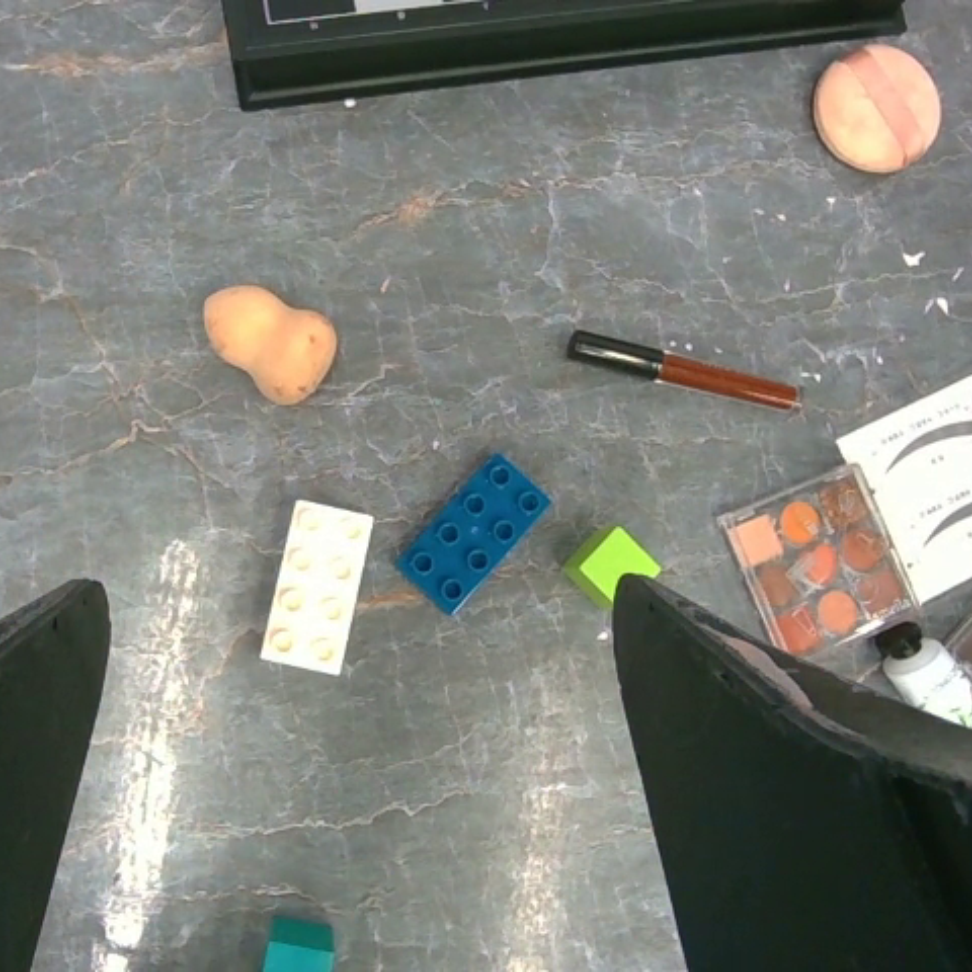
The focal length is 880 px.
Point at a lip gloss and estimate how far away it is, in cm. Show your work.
Position in the image: (596, 349)
Endpoints: (570, 344), (800, 401)
Apparent size = √((800 - 570)² + (401 - 344)²) = 237 px
Physical size ≈ 10.4 cm
Distance from the camera = focal length × physical size / apparent size = 880 × 10.4 / 237 = 38.6 cm
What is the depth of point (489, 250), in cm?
38.2
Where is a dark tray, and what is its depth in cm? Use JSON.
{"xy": [314, 51], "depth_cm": 35.2}
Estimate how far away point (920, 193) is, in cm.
40.3
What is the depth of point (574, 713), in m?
0.363
